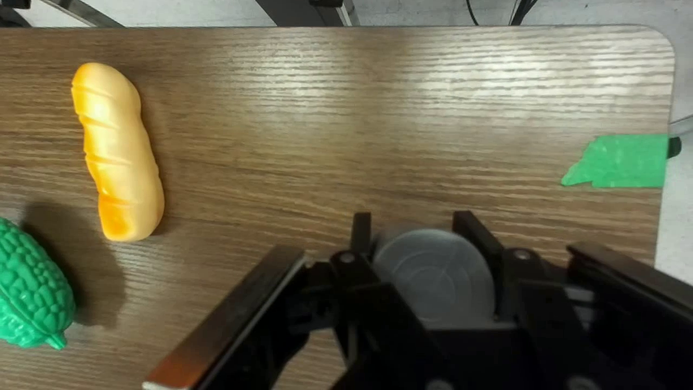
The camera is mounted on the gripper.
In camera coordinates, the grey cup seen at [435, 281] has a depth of 0.138 m.
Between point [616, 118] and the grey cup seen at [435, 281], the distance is 0.132 m.
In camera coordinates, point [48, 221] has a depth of 0.252 m.
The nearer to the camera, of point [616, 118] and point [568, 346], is point [568, 346].
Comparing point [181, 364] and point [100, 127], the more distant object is point [100, 127].
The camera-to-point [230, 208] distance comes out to 0.230 m.
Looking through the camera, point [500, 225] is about 0.204 m away.
